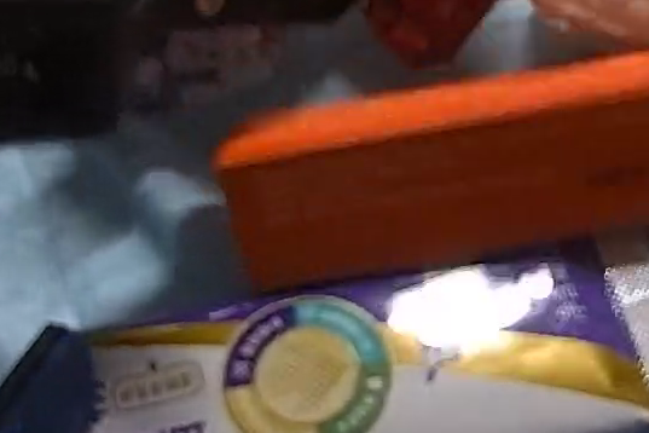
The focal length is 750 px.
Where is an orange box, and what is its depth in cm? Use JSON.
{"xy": [453, 173], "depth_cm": 11.8}
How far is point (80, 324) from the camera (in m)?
0.131
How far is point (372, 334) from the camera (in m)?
0.113
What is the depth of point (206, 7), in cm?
11.3
